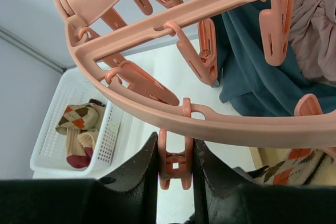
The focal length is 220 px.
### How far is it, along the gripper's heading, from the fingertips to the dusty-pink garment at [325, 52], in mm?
206 millimeters

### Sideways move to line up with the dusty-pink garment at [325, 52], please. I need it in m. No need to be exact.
right: 0.23 meters

